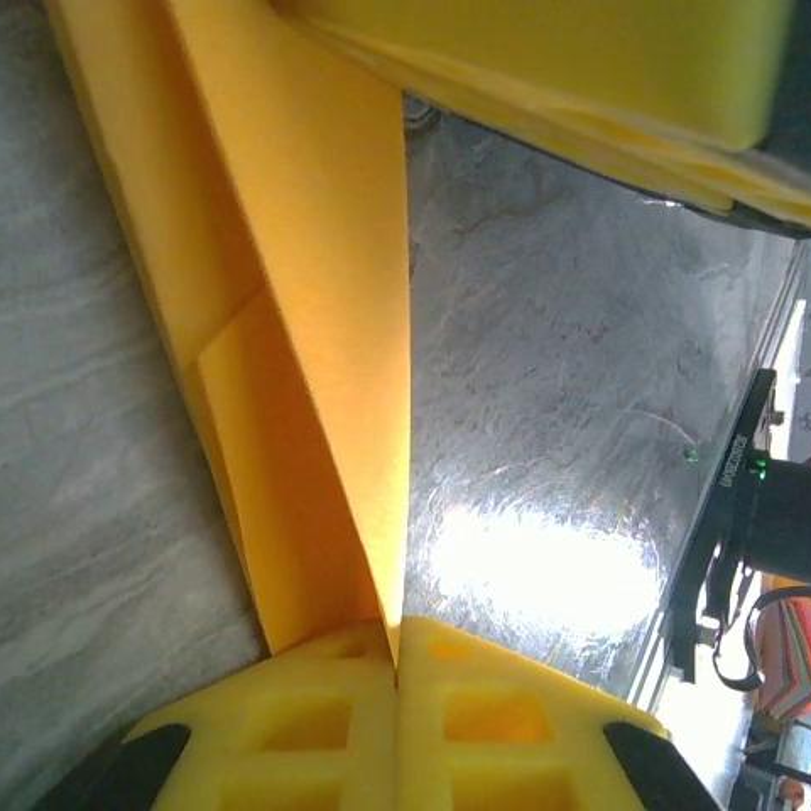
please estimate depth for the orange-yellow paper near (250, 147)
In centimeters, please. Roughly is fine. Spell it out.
six centimetres
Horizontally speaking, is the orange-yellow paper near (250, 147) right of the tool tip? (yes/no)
no
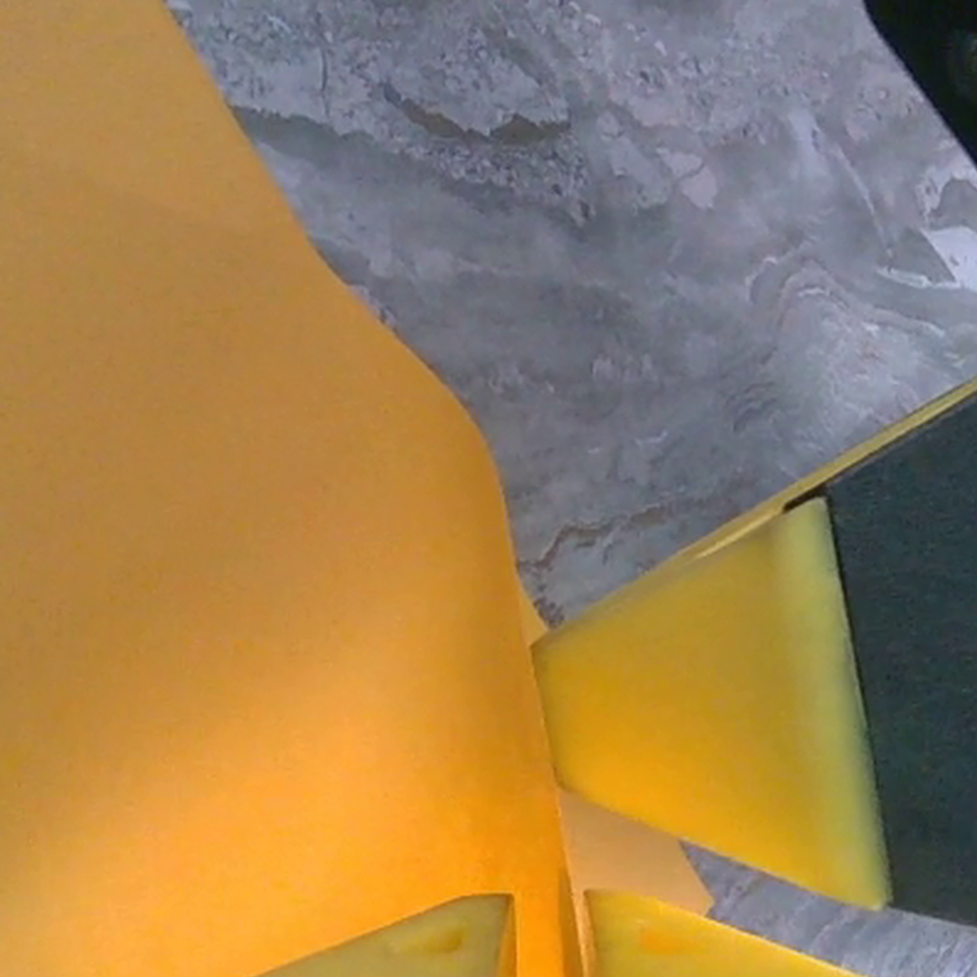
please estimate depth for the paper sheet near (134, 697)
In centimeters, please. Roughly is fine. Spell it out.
twelve centimetres
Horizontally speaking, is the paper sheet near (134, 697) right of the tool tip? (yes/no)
no
